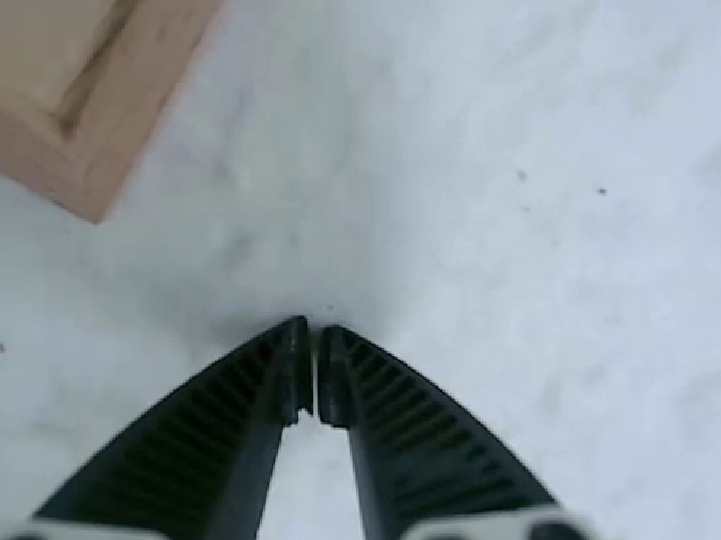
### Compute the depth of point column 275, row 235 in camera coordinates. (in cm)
11 cm.

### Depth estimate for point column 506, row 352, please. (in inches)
5 in.

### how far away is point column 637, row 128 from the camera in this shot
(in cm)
11 cm.

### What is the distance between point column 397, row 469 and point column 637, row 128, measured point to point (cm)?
7 cm.

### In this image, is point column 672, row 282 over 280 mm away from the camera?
No.

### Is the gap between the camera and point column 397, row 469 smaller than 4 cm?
No.

